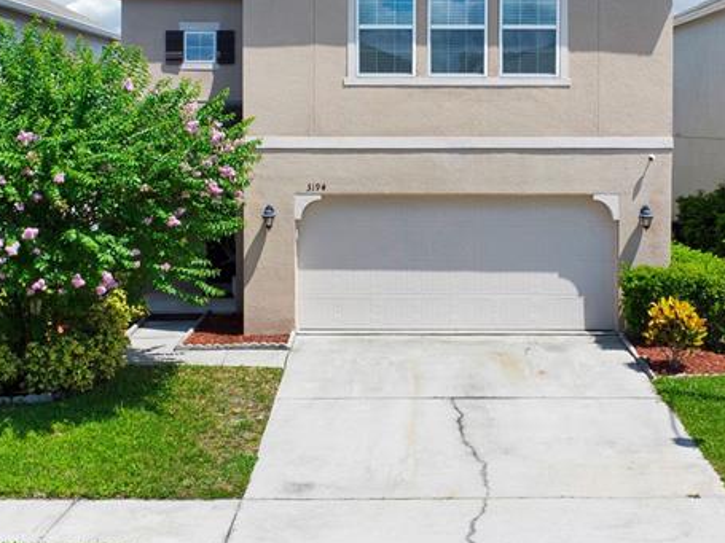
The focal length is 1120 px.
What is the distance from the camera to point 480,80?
16.4 metres

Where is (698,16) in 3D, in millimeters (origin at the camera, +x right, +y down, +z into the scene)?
(7366, -5589, 24156)

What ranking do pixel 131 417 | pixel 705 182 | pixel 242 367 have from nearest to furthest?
pixel 131 417
pixel 242 367
pixel 705 182

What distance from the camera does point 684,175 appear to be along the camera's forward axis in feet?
86.8

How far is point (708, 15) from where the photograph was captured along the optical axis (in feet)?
77.3

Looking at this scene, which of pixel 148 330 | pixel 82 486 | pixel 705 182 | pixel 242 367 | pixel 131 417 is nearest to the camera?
pixel 82 486

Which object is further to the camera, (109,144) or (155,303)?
(155,303)

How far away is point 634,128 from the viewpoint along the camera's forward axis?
1643 centimetres

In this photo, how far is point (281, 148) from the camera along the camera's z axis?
16571 mm

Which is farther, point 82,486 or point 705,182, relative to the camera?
point 705,182

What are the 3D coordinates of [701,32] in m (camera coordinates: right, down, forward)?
(7.58, -5.34, 24.65)

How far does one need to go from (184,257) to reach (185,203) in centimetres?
62

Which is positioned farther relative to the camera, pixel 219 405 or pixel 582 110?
pixel 582 110

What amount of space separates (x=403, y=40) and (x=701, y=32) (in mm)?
10948

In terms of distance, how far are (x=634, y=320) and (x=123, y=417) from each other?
738 cm

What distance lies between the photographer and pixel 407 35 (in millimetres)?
16404

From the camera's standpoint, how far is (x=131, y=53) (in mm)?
13390

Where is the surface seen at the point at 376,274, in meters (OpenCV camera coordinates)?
(0.22, 0.04, 17.13)

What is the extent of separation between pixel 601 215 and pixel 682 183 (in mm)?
10675

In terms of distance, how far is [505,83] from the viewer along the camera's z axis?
53.7ft

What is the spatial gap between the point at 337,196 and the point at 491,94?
2761 millimetres

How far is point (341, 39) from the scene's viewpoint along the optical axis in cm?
1641

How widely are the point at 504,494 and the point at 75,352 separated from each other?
18.2 ft
